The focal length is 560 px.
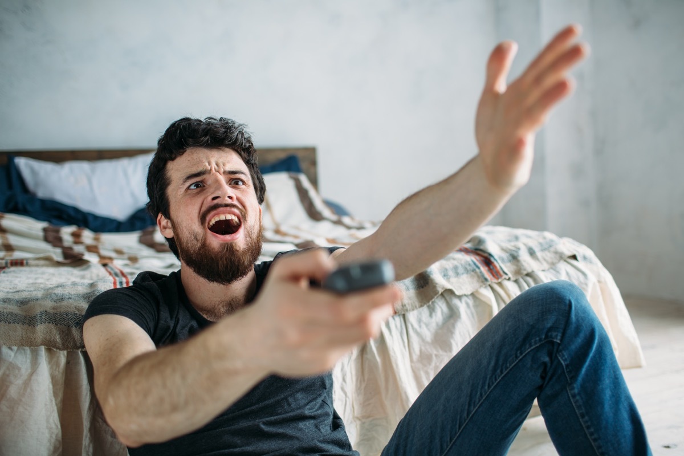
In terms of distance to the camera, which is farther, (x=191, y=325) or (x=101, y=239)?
(x=101, y=239)

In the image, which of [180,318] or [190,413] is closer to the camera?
[190,413]

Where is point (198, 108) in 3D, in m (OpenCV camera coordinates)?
(-0.81, -0.68, 3.20)

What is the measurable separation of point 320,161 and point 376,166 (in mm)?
386

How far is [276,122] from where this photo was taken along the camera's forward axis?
338 cm

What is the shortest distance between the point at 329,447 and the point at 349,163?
2.76m

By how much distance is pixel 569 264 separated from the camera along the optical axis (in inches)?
65.9

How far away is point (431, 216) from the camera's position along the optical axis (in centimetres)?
90

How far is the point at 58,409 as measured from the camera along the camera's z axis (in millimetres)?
1153

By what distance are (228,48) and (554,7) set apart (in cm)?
197

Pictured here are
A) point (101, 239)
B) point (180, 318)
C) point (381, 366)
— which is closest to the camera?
point (180, 318)

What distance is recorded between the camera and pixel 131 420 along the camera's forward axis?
2.02 feet

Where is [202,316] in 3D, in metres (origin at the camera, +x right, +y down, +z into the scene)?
(-0.25, 0.16, 1.02)

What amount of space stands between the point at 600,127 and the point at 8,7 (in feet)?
10.8

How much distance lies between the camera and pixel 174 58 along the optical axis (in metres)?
3.14

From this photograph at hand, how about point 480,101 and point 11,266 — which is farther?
point 11,266

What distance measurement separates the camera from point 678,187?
292 cm

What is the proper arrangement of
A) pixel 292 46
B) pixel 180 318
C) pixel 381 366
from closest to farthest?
1. pixel 180 318
2. pixel 381 366
3. pixel 292 46

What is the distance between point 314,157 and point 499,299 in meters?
2.06

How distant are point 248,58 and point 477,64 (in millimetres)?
1582

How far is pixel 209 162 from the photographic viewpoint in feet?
3.83

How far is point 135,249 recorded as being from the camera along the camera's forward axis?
6.79ft

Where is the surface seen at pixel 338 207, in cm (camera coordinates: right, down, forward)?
(-2, -11, 306)
